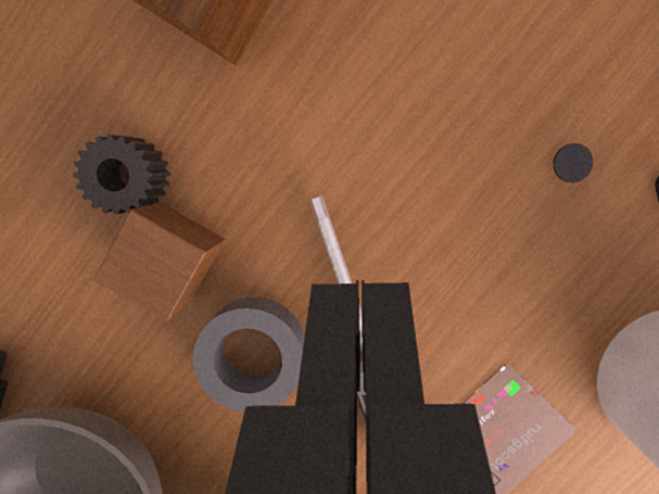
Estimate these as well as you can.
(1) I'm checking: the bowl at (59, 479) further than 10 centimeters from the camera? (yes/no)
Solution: Yes
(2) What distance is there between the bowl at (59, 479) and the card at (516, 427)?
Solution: 23.8 centimeters or so.
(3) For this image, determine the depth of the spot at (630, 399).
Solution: The spot at (630, 399) sits about 22.1 centimeters away.
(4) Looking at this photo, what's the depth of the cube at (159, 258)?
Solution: It's about 21.1 centimeters away.
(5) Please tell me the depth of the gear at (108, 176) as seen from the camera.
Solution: The camera is 22.9 centimeters from the gear at (108, 176).
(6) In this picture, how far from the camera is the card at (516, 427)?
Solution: It's about 25.6 centimeters away.
